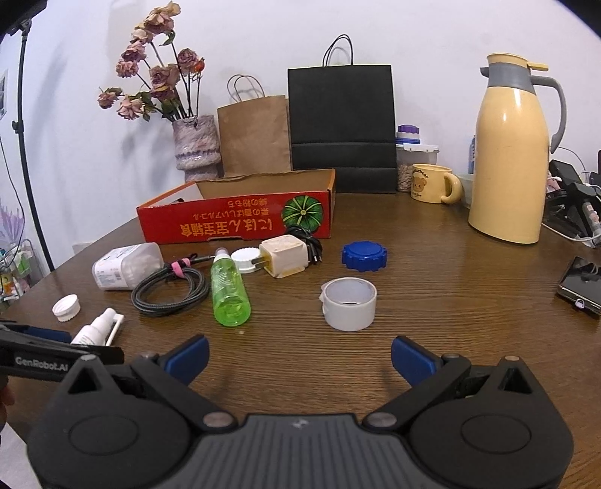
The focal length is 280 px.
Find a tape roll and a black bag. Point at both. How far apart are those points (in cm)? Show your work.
Tape roll: pixel (349, 309), depth ≈ 21.2 cm
Black bag: pixel (342, 128), depth ≈ 59.3 cm
Difference across the image ≈ 37.0 cm
Depth difference = 59.3 − 21.2 = 38.1 cm
Straight-line distance = √(difference across the image² + depth difference²) = √(37.0² + 38.1²) = 53.1 cm
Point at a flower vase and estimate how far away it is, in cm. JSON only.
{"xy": [197, 147], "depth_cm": 66.0}
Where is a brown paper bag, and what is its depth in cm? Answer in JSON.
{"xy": [255, 135], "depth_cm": 67.5}
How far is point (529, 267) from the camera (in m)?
0.284
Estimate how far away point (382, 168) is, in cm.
61.7
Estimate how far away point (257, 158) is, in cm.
69.8
